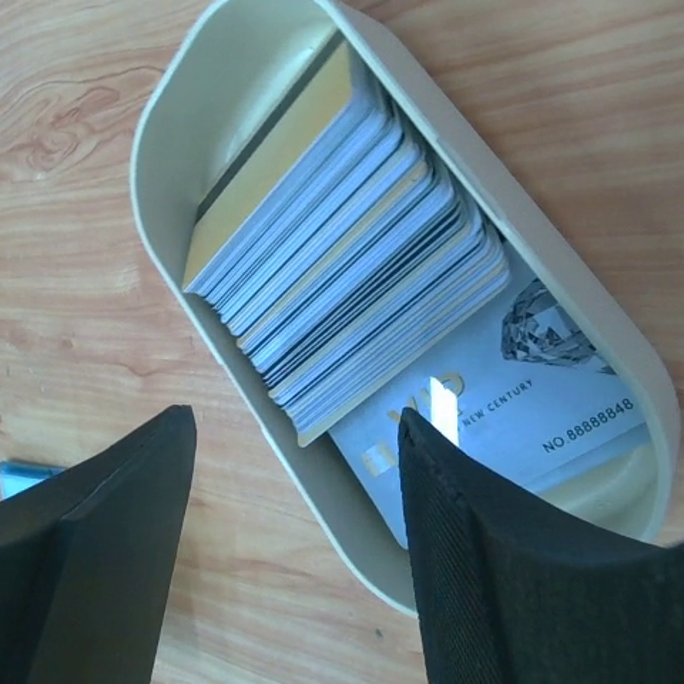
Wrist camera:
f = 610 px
Prompt: How much farther forward along the approach axis is the cream oval tray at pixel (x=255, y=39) than the fingertips, in cm? A rough figure will do.
Response: about 12 cm

Prompt: Would the tool's pointing direction hit within 3 cm of the cream oval tray?
Response: no

